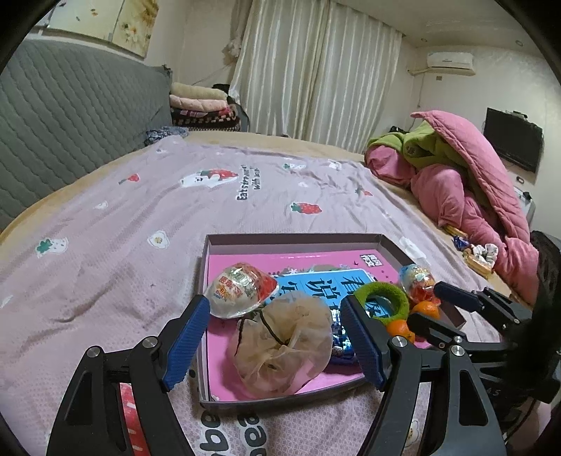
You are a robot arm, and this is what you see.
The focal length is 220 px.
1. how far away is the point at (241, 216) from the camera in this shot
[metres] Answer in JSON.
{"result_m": 0.411}
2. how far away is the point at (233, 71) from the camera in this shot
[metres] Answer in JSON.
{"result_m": 2.012}
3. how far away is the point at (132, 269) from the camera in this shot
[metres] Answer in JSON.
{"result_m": 0.231}
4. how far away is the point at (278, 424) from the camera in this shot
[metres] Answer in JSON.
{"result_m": 0.125}
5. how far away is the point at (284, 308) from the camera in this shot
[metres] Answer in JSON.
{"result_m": 0.153}
